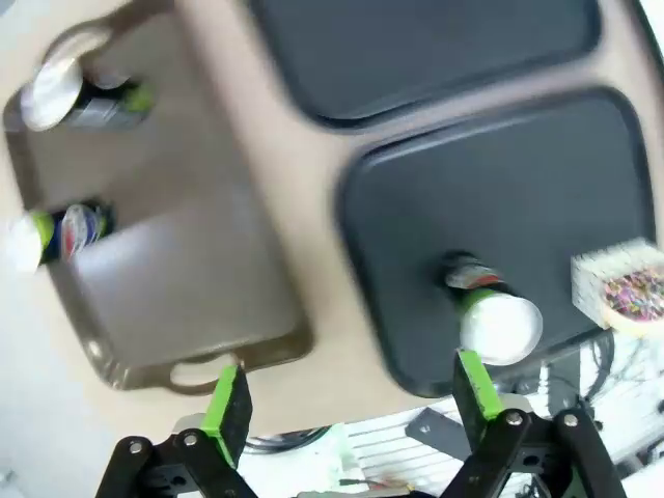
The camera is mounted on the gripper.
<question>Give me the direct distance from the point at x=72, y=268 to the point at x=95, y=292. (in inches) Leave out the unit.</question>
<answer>1.7</answer>
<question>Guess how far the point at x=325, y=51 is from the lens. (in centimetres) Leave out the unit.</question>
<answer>29.5</answer>
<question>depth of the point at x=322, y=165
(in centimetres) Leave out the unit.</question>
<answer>32.6</answer>
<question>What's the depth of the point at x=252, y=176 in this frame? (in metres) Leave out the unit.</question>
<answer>0.332</answer>
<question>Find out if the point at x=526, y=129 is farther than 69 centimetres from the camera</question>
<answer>no</answer>
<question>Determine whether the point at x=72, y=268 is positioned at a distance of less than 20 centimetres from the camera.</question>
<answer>no</answer>
